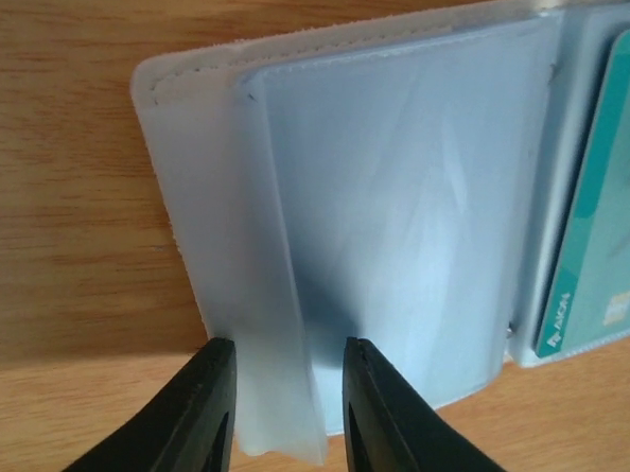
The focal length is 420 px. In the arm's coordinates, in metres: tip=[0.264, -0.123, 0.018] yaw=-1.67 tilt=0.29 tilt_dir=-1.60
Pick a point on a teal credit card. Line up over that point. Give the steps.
Teal credit card: at (589, 299)
Going straight down, the gripper lands at: (290, 361)
Offset right in the picture ~ 0.084 m
Offset up in the picture ~ 0.002 m
Picture right, in the arm's axes = (cos(yaw), sin(yaw)) = (cos(-1.67), sin(-1.67)) = (-0.099, -0.995)
Picture up, in the arm's axes = (-sin(yaw), cos(yaw)) = (0.995, -0.099)
Move = offset right * picture right + offset up * picture up = 0.084 * (-0.099, -0.995) + 0.002 * (0.995, -0.099) = (-0.006, -0.084) m
Target = tip + move = (0.264, -0.123) + (-0.006, -0.084) = (0.258, -0.207) m
Distance to move = sqrt((-0.006)**2 + (-0.084)**2) = 0.084 m
Lined up before moving (within 0.02 m)? 0.084 >= 0.02, so no
